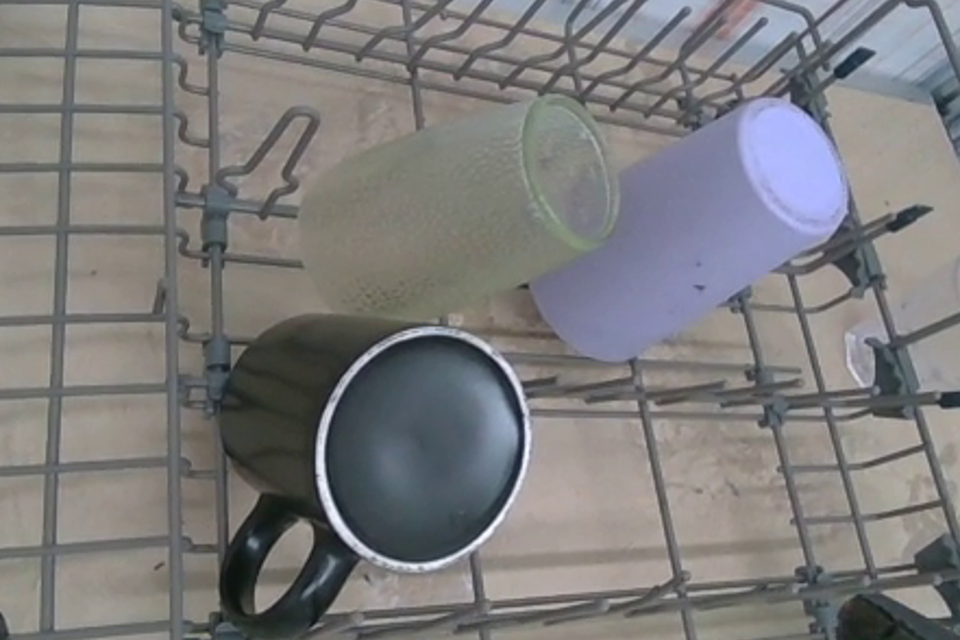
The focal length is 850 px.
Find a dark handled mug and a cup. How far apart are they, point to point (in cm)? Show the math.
Dark handled mug: at (373, 432), depth ~ 26.5 cm
Cup: at (460, 210), depth ~ 30.5 cm
Offset in the image plane ~ 8.1 cm
Depth offset = 30.5 - 26.5 = 4.0 cm
Distance = sqrt(offset in the image plane**2 + depth offset**2) = sqrt(8.1**2 + 4.0**2) = 9.0 cm
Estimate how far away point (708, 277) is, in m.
0.357
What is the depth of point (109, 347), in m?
0.369
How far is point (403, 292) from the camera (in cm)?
33.5
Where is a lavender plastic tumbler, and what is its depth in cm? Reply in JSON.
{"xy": [721, 205], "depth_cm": 33.1}
